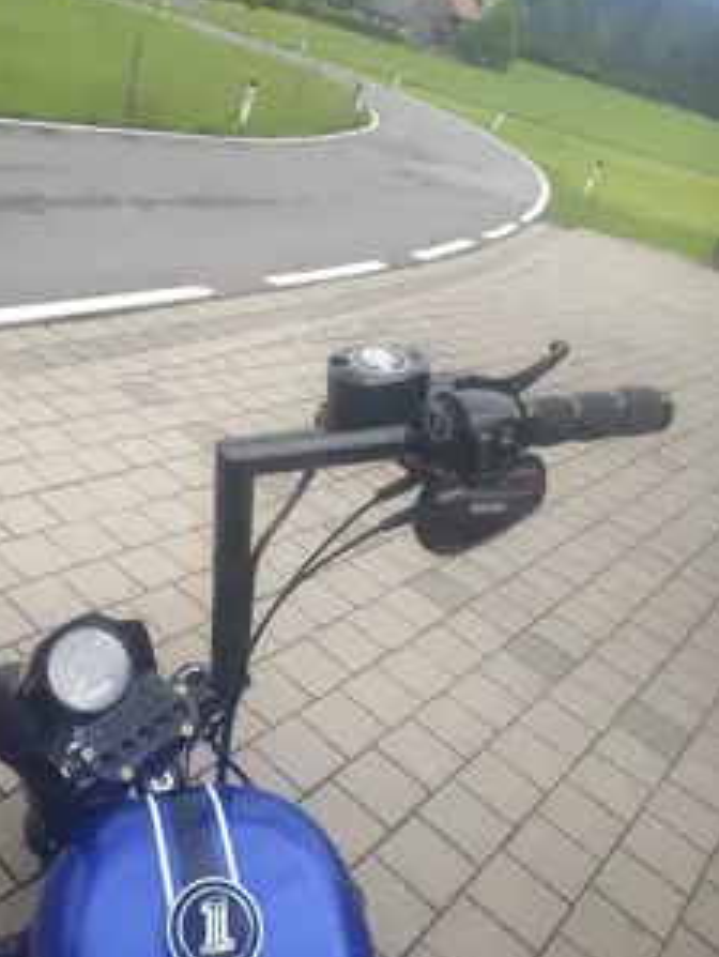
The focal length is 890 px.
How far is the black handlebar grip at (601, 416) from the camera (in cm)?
72.0
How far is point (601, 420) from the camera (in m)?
0.702
